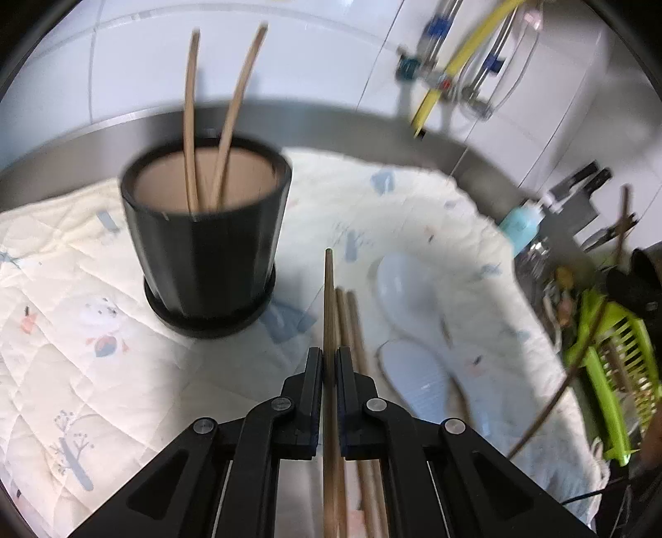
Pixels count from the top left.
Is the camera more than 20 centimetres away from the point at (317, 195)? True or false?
True
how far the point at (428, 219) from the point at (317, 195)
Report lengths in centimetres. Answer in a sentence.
Going straight from the point at (428, 219) to the point at (317, 195) covers 17.3 centimetres.
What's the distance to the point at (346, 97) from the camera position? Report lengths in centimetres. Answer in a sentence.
The camera is separated from the point at (346, 97) by 26.5 centimetres.
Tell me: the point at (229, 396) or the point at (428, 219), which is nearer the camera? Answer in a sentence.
Of the point at (229, 396) and the point at (428, 219), the one in front from the camera's view is the point at (229, 396).
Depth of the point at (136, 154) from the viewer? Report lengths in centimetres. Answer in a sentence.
In this image, the depth of the point at (136, 154) is roughly 16.6 centimetres.
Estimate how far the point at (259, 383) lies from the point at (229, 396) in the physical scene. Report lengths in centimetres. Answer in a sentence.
From the point at (229, 396) to the point at (259, 383) it is 2.4 centimetres.
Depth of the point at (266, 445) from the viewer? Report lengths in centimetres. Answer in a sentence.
From the viewpoint of this photo, the point at (266, 445) is 6.1 centimetres away.
